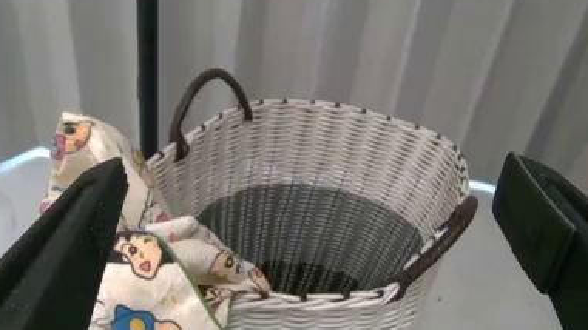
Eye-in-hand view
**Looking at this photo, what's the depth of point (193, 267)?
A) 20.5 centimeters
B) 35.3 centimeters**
B) 35.3 centimeters

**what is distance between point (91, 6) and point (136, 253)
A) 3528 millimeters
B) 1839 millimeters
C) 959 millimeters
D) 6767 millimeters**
C) 959 millimeters

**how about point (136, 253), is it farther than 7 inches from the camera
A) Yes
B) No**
A) Yes

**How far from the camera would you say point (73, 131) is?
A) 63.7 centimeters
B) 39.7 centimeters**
B) 39.7 centimeters

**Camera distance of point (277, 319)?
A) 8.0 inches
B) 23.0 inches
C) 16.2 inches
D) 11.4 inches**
C) 16.2 inches

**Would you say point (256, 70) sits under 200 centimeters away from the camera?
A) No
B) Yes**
B) Yes

